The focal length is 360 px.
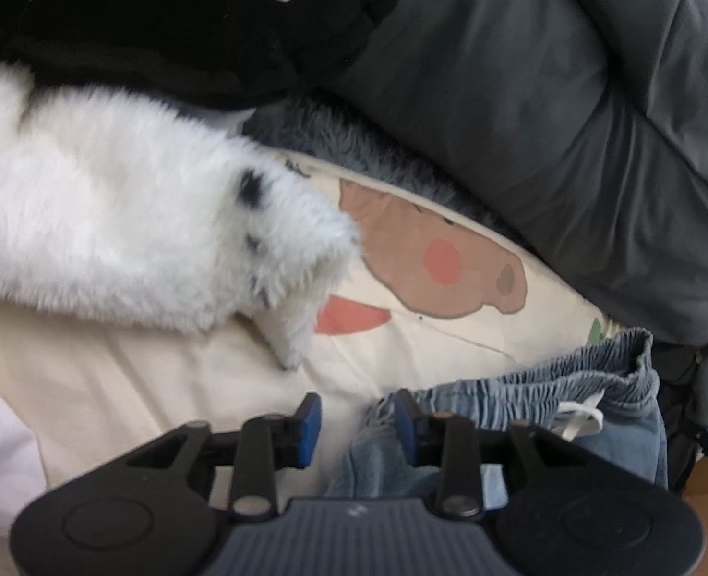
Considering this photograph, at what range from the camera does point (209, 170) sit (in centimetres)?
11.6

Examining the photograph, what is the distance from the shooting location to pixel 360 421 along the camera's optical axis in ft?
0.632

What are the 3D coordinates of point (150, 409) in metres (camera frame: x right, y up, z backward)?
(-0.093, -0.053, -0.133)

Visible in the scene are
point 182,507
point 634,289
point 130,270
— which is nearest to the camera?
point 182,507

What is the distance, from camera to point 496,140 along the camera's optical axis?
247 millimetres

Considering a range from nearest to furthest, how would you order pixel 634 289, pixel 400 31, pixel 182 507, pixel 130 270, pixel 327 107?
pixel 182 507 → pixel 130 270 → pixel 400 31 → pixel 327 107 → pixel 634 289

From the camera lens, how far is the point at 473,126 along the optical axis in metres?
0.242

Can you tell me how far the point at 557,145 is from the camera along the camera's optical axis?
0.792ft

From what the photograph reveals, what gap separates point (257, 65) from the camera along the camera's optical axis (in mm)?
132

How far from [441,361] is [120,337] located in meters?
0.200

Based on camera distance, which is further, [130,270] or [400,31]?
[400,31]

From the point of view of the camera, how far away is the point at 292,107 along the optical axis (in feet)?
0.808

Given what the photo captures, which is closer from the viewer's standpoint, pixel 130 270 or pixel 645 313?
pixel 130 270

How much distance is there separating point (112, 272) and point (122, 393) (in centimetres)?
6.2

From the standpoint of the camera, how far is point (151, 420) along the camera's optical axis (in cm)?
13.2

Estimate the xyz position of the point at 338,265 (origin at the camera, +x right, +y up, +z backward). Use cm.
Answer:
(-0.6, 0.9, -14.4)

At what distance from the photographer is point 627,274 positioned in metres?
0.323

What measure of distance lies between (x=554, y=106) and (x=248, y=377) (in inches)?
11.24

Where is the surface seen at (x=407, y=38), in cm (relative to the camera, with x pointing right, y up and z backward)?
(3.5, 17.1, -19.3)

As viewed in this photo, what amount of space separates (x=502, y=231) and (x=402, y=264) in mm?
152

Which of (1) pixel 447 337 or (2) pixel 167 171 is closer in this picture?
(2) pixel 167 171

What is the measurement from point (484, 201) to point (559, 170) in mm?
85

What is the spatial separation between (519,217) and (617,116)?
5.85 inches
